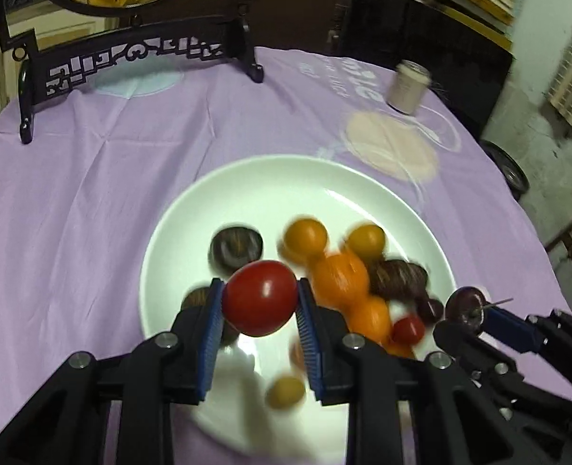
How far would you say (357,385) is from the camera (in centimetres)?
6.5

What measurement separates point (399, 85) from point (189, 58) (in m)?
0.366

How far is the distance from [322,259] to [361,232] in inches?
1.78

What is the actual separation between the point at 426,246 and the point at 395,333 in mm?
98

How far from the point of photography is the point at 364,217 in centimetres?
28.0

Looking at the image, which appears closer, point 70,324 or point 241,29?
point 70,324

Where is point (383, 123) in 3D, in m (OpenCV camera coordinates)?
(0.160, -0.171, 0.426)

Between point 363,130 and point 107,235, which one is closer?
point 107,235

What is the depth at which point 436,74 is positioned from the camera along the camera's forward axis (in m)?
1.055

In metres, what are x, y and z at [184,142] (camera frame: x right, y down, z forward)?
(-0.115, -0.102, 0.306)

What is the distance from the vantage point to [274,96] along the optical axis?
411 millimetres

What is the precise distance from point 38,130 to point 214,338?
1.320 feet

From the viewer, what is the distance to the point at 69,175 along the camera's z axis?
0.794ft

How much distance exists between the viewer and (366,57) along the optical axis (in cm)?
99.3

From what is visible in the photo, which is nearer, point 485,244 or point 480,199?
point 485,244

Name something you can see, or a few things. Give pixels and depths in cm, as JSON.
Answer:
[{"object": "white plate", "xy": [259, 186], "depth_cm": 26.2}, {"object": "pale can", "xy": [408, 87], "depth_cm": 43.2}, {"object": "red tomato", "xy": [260, 297], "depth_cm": 10.7}]

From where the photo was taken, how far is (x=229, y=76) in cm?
42.2

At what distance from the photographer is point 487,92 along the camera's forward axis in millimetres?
1121
